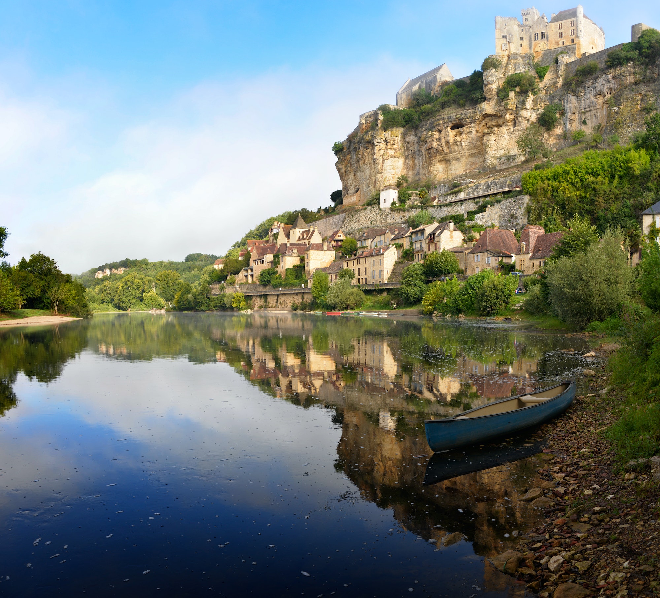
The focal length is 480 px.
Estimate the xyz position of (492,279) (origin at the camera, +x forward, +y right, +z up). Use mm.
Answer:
(49469, 16727, 2008)

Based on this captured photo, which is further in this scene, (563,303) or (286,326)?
(286,326)

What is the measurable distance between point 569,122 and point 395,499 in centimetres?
8548

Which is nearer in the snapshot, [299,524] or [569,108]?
[299,524]

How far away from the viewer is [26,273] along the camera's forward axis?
210 ft

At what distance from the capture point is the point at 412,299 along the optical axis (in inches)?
2601

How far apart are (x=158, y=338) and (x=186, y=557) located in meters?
36.4

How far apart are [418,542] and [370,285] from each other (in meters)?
69.5

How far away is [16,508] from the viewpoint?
8289 mm

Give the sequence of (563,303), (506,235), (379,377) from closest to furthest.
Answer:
(379,377) < (563,303) < (506,235)

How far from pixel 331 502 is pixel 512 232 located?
62994mm

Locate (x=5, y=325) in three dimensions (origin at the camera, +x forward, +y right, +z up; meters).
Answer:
(56.06, -37.97, -3.12)

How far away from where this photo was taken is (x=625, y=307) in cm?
1733

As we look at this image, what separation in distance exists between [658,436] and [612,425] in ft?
7.01

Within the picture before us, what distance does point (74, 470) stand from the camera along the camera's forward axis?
1012 centimetres

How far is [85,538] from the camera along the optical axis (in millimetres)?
7367

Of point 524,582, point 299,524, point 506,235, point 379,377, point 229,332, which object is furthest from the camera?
point 506,235

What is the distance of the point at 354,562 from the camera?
22.2 feet

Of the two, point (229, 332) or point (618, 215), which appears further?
point (618, 215)

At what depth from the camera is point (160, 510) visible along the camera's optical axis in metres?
8.30

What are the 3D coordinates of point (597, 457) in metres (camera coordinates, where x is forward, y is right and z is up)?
(9.50, 5.29, -3.14)

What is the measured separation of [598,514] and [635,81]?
84.1m

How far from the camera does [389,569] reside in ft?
21.4
